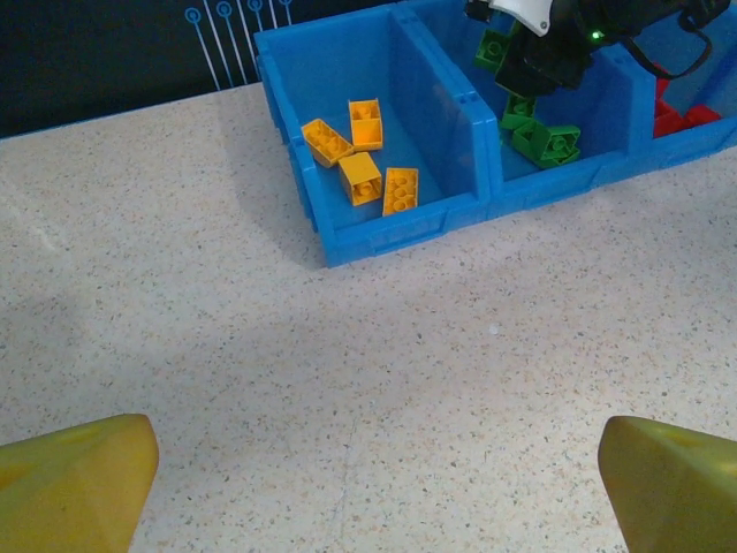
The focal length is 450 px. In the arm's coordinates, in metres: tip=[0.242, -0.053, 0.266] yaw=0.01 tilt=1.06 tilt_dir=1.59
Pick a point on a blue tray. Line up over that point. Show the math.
Blue tray: pixel (403, 54)
Going straight down, the gripper lands at: (381, 533)
Offset right in the picture ≈ 0.026 m
Offset up in the picture ≈ 0.417 m
Picture right, in the arm's axes = (cos(yaw), sin(yaw)) = (cos(0.01), sin(0.01)) = (1.000, 0.010)
Picture up, in the arm's axes = (-sin(yaw), cos(yaw)) = (-0.010, 1.000)
Move = offset right · picture right + offset up · picture up = 0.026 · (1.000, 0.010) + 0.417 · (-0.010, 1.000) = (0.022, 0.417) m
New position = tip + move = (0.242, -0.053) + (0.022, 0.417) = (0.264, 0.364) m
Length of the move = √(0.022² + 0.417²) = 0.418 m
Lined up to begin with (within 0.02 m)? 0.418 ≥ 0.02, so no
